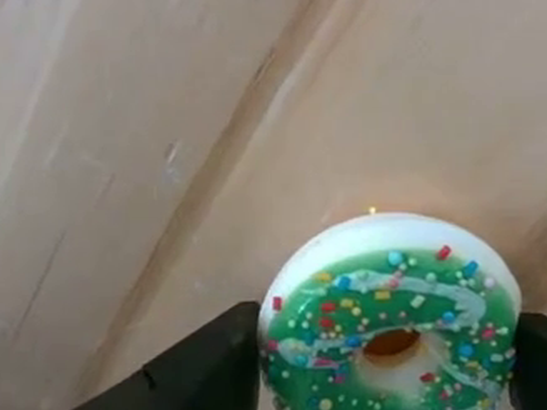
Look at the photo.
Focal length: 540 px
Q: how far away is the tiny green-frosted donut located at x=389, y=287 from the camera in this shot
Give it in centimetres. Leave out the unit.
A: 8.8
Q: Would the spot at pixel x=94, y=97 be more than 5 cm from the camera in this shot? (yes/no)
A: Yes.
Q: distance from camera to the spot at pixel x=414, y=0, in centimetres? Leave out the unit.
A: 8.8
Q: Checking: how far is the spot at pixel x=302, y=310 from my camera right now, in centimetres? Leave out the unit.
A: 9.3
